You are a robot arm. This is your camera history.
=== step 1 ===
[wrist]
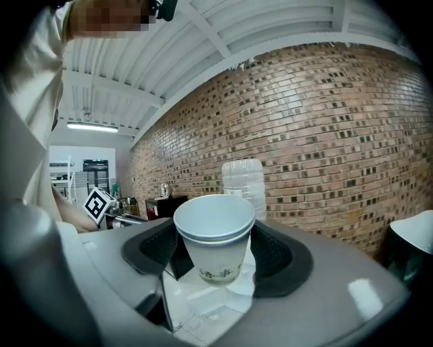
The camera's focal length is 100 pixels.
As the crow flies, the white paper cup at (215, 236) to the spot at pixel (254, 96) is 107.8 cm.
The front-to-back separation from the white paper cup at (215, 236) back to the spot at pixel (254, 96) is 71.6 cm.
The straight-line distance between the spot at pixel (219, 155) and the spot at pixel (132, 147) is 318.8 cm.
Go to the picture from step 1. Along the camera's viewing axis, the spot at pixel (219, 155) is 100.0 cm out.
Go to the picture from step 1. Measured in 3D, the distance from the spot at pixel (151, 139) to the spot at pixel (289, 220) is 248.8 cm.
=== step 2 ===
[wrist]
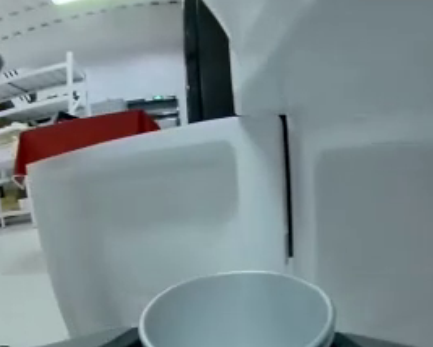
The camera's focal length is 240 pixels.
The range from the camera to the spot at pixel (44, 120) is 310.2 cm.
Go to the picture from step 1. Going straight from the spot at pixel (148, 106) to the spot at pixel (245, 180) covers 254.0 cm.
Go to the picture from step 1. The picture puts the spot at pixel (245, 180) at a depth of 49.8 cm.
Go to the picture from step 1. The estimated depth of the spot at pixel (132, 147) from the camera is 272.3 cm.
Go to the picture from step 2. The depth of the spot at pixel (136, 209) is 23.6 cm.
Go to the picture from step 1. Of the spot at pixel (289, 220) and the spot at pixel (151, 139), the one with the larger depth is the spot at pixel (151, 139).
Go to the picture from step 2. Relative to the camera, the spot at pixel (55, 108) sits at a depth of 291.7 cm.
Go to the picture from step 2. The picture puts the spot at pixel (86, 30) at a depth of 348.6 cm.
